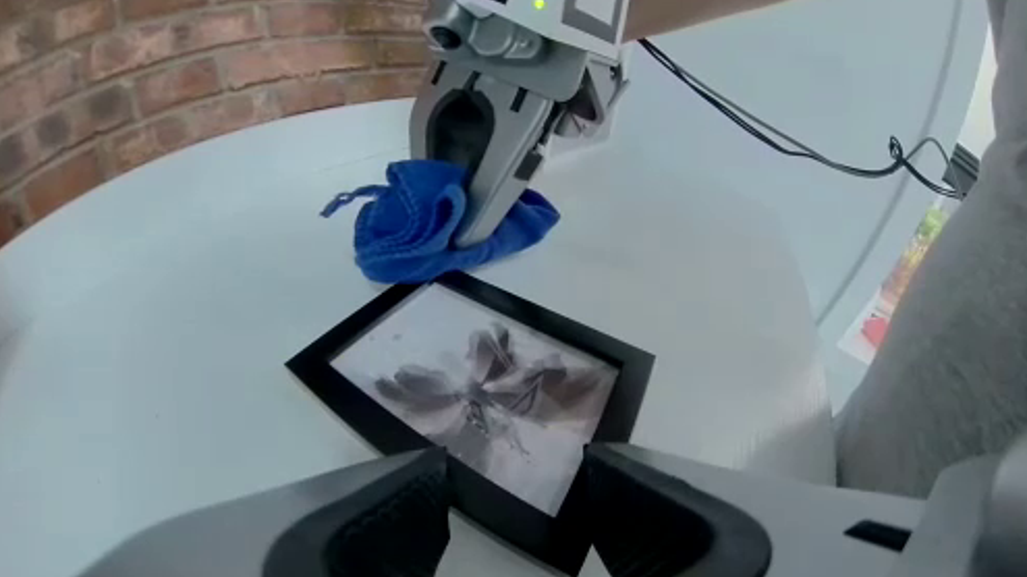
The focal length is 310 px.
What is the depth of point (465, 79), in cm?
15.9
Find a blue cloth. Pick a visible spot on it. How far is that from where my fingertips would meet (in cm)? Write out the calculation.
Where the fingertips would meet: pixel (533, 440), depth ≈ 11.0 cm
Blue cloth: pixel (407, 225), depth ≈ 15.3 cm
Forward = object depth - fingertip depth = 15.3 - 11.0 = 4.3 cm
Right of the fingertips ≈ -6.1 cm
Down from the fingertips ≈ -9.0 cm
Straight-line distance = sqrt(forward^2 + right^2 + down^2) = sqrt(4.3^2 + (-6.1)^2 + (-9.0)^2) = 11.7 cm
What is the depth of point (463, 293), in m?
0.19
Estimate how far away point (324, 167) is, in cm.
37.9
